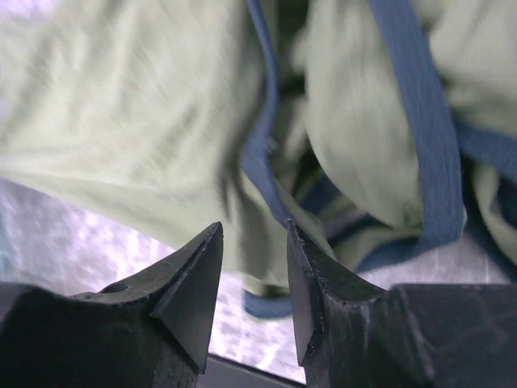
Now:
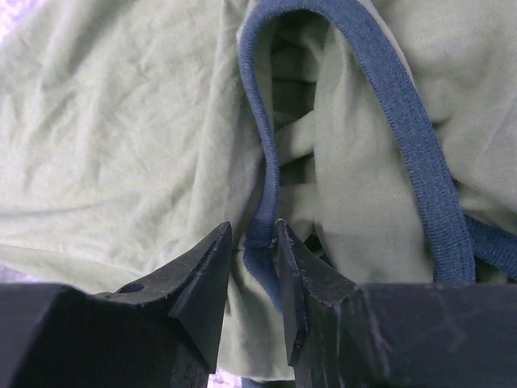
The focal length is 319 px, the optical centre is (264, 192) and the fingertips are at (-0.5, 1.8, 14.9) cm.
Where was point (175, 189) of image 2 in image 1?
[190, 112]
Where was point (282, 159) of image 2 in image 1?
[282, 77]
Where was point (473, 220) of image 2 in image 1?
[461, 123]
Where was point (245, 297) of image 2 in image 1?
[245, 203]
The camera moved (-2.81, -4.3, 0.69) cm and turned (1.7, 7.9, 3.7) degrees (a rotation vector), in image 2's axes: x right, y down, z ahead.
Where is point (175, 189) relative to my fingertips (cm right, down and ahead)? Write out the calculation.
Match in image 1: (190, 112)
Lens distortion: small
Without the rotation = (190, 112) rotated by (-1.7, -7.9, -3.7) degrees = (138, 125)
Disparity in y = 125 − 189 = -64 px
Pixels from centre = 125 − 192 = -67 px
Depth = (focal length × move down − pixels from centre × move ahead) / disparity = (319 × (-4.3) − (-67) × 0.69) / (-64) = (-1371.7 − (-46.23)) / (-64) = -1325.47 / (-64) = 20.7 cm
Right of the camera = (x − centre x) × depth / focal length = (175 − 264) × 20.7 / 319 = -5.8 cm
Down from the camera = (y − centre y) × depth / focal length = (189 − 192) × 20.7 / 319 = -0.2 cm
From the fingertips = (right, down, depth) − fingertips = (-5.8, -0.2, 20.7) − (-0.5, 1.8, 14.9) = (-5.3, -2.0, 5.8) cm
Would closing now pinch that exact spot? no
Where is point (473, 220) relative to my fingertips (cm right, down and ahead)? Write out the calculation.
Match in image 1: (461, 123)
Lens distortion: small
Without the rotation = (461, 123) rotated by (-1.7, -7.9, -3.7) degrees = (400, 127)
Disparity in y = 127 − 220 = -93 px
Pixels from centre = 127 − 192 = -65 px
Depth = (focal length × move down − pixels from centre × move ahead) / disparity = (319 × (-4.3) − (-65) × 0.69) / (-93) = (-1371.7 − (-44.85)) / (-93) = -1326.85 / (-93) = 14.3 cm
Right of the camera = (x − centre x) × depth / focal length = (473 − 264) × 14.3 / 319 = 9.4 cm
Down from the camera = (y − centre y) × depth / focal length = (220 − 192) × 14.3 / 319 = 1.3 cm
From the fingertips = (right, down, depth) − fingertips = (9.4, 1.3, 14.3) − (-0.5, 1.8, 14.9) = (9.9, -0.5, -0.6) cm
Would closing now pinch that exact spot? no
